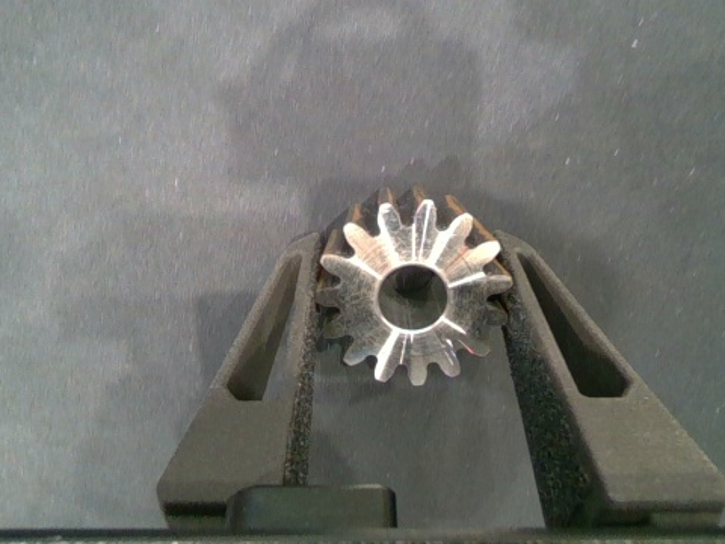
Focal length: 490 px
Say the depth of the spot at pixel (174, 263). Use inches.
5.1 inches
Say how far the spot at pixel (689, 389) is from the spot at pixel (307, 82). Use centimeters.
13.1 centimeters
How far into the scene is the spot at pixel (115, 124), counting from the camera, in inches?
4.7 inches
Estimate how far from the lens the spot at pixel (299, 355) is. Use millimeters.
82 millimeters
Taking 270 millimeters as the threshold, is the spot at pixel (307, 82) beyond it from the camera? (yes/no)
No
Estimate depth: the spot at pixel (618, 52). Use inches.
4.4 inches
